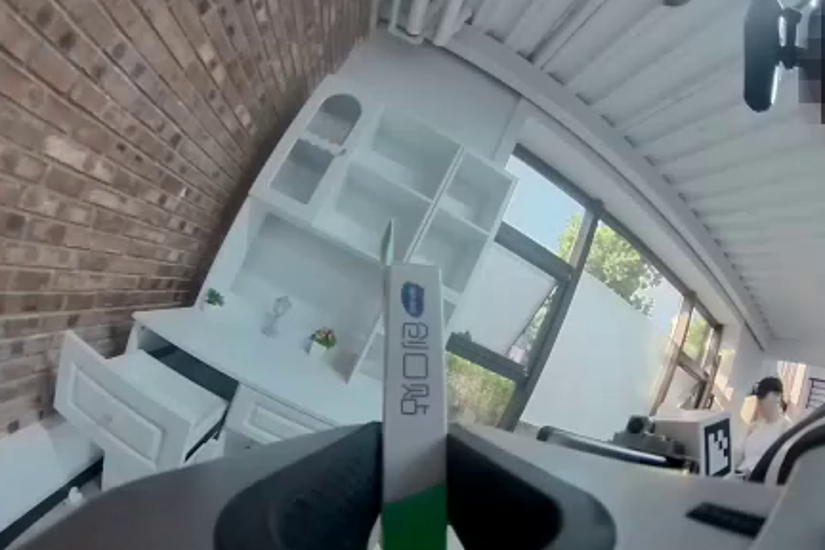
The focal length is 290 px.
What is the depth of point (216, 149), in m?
0.880
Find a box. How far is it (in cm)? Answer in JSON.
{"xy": [413, 411], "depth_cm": 9.4}
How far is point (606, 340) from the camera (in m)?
2.141
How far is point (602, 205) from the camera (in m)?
2.083
